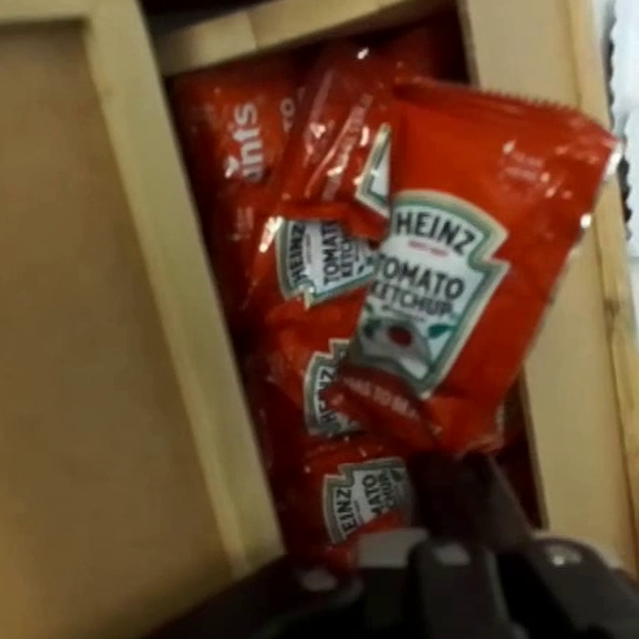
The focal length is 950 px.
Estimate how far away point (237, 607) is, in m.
0.115
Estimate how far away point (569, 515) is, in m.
0.179
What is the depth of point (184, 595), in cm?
12.7
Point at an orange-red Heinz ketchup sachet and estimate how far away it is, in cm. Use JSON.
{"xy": [504, 158], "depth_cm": 13.0}
